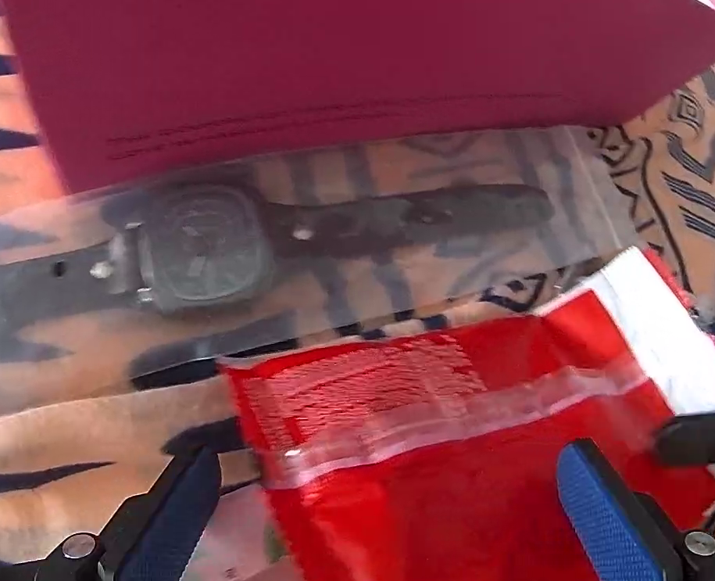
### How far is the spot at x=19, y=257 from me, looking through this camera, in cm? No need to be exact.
It's about 12 cm away.

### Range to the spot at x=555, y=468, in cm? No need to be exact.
11 cm, roughly.

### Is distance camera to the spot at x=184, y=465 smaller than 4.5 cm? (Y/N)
N

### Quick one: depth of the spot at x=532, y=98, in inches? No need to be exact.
Roughly 7 in from the viewpoint.

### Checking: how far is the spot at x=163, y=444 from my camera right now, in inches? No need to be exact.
I'd estimate 5 in.

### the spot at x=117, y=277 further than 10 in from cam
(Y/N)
N

